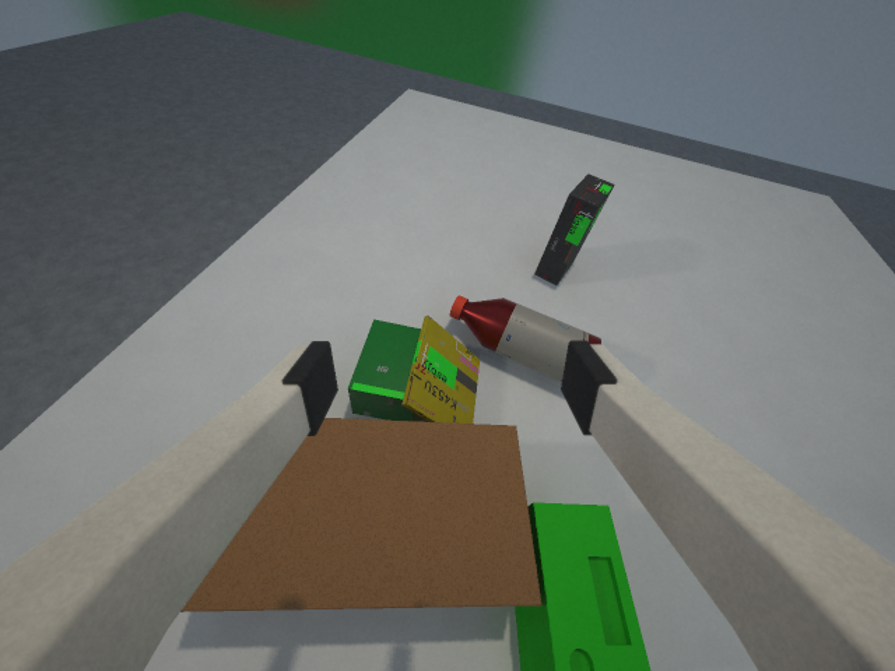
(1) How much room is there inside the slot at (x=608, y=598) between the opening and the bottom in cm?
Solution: 0.6
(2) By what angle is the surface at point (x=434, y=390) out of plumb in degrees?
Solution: 48
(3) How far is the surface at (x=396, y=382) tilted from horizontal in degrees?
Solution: 0
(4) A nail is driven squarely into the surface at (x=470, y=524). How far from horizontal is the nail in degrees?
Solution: 90
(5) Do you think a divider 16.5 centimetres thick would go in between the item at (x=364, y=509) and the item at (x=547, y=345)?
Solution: no
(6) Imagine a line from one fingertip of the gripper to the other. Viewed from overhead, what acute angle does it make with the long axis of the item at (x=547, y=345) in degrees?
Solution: 25
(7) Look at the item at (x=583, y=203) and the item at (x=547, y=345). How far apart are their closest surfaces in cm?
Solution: 12.3
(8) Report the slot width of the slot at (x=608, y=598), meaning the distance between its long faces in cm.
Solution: 1.8
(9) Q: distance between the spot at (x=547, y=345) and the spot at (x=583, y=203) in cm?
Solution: 20.1
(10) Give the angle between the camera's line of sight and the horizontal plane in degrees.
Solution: 51
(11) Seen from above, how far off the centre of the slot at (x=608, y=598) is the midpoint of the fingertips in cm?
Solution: 14.8
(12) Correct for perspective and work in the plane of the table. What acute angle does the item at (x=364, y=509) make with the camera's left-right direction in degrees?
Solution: 1
